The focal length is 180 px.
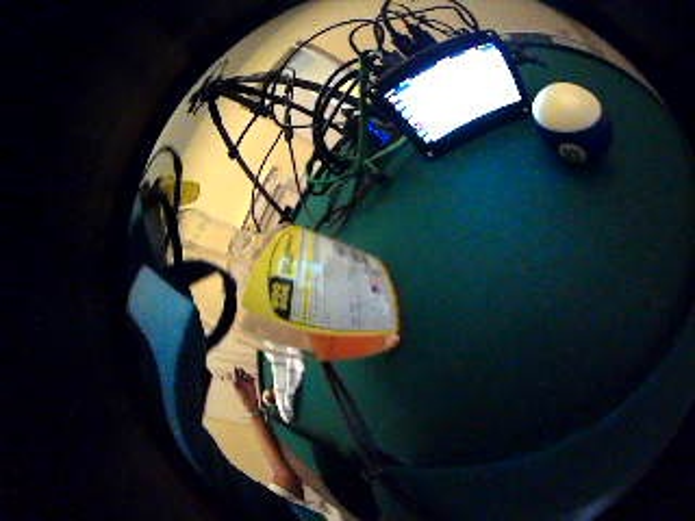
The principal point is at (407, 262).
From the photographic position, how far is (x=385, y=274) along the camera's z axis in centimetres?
14.7

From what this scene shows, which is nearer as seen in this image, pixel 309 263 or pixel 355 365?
pixel 309 263

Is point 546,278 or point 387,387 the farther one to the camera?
point 387,387

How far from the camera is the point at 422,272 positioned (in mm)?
135

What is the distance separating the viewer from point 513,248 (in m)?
0.093

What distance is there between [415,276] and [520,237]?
0.081 meters

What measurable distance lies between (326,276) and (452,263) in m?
0.082

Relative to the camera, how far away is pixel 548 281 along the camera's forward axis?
74 mm

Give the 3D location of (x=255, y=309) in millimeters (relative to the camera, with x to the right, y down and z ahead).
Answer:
(-73, 22, 63)

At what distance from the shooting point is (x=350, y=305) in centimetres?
10.1

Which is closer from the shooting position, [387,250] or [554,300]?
[554,300]

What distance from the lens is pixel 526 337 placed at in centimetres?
7.2

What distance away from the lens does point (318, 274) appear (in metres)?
0.095

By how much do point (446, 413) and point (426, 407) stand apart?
15 mm

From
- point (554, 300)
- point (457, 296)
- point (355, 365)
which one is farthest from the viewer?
point (355, 365)

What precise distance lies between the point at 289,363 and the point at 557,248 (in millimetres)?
372

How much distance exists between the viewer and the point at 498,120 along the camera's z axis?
0.399 ft

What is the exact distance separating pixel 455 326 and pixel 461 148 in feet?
0.536

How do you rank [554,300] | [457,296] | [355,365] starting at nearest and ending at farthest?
[554,300], [457,296], [355,365]

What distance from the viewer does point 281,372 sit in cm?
23.3

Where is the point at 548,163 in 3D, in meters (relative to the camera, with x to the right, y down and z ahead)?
(0.099, -0.069, 0.085)

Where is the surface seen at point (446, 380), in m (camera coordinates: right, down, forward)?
(0.024, 0.073, 0.092)

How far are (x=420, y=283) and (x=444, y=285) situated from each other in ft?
0.069
